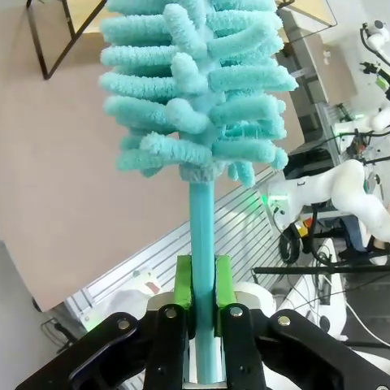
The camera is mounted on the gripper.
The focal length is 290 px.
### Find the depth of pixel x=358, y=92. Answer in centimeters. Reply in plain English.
From the lens, pixel x=358, y=92 is about 280.7cm away.

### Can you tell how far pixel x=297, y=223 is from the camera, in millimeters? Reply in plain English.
Pixel x=297, y=223 sits 1269mm from the camera.

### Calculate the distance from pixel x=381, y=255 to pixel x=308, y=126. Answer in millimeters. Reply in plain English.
The real-world distance between pixel x=381, y=255 and pixel x=308, y=126 is approximately 1450mm.

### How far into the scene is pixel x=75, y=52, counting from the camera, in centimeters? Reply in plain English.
Pixel x=75, y=52 sits 55.8cm from the camera.

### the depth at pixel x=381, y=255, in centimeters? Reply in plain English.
The range from the camera to pixel x=381, y=255 is 224.3cm.

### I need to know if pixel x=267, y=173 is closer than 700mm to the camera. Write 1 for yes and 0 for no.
0

